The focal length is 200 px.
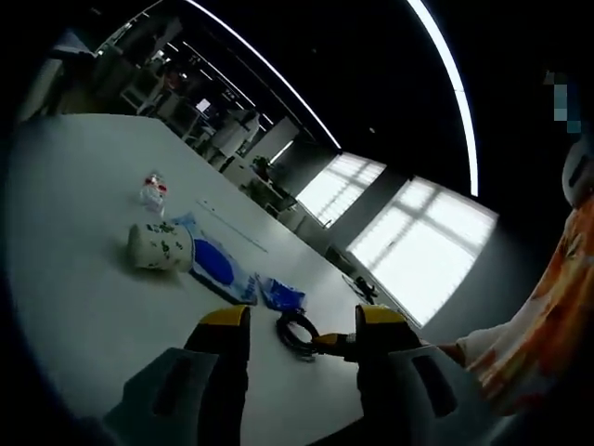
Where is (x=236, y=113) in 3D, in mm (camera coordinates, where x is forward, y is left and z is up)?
(2416, 967, 1545)

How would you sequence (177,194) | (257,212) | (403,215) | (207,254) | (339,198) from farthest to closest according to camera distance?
(339,198) > (403,215) > (257,212) > (177,194) > (207,254)

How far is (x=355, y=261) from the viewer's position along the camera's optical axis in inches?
114.55

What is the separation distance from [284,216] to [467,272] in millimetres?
3189

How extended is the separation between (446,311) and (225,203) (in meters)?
2.397

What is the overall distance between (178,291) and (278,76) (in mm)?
4434

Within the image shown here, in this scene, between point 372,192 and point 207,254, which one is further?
point 372,192

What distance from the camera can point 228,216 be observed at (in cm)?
62.5

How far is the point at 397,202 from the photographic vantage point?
3046mm

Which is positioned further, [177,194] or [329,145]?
[329,145]

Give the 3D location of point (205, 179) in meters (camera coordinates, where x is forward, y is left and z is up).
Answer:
(0.719, 0.399, 0.167)

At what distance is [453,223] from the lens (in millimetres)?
2133

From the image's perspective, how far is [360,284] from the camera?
1703 millimetres

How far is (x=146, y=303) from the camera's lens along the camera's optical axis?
157mm

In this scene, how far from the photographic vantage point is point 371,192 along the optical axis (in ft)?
11.613

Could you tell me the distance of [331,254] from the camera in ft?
8.140

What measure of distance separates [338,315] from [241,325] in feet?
2.212

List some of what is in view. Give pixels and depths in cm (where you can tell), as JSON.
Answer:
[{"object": "table", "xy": [83, 307]}, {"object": "small blue packet", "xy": [281, 293], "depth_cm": 44.9}, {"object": "small bottle", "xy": [153, 190], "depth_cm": 25.2}, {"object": "white patterned cup", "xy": [160, 247], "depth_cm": 18.8}, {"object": "cable coil", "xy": [295, 330]}, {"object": "thin white stick", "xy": [232, 228], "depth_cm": 57.6}]
